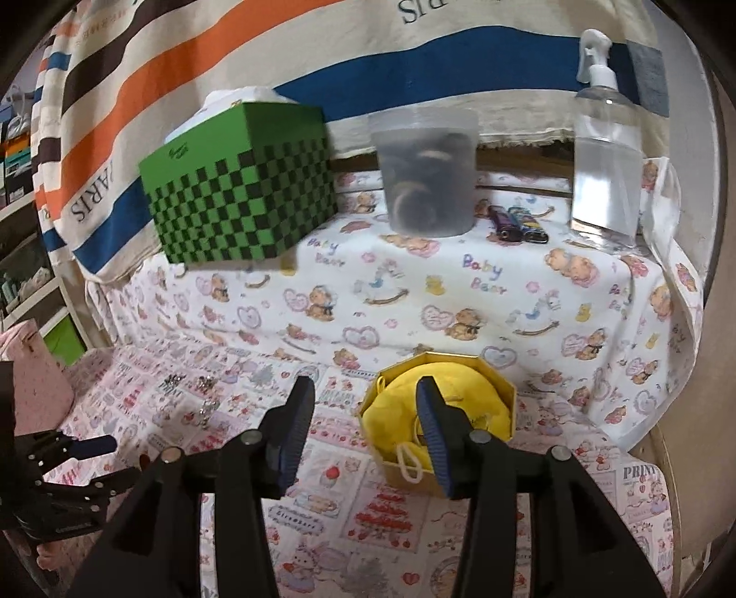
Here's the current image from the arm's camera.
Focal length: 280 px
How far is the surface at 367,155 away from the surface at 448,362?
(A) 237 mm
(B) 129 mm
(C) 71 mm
(A)
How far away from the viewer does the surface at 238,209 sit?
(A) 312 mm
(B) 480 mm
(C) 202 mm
(C)
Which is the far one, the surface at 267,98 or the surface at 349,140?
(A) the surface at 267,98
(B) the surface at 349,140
(B)
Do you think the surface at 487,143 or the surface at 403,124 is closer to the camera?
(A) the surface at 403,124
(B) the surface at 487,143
(A)
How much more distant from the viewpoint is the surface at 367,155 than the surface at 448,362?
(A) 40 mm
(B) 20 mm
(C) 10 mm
(A)
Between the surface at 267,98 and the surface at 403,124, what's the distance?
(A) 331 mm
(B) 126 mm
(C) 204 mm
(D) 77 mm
(B)
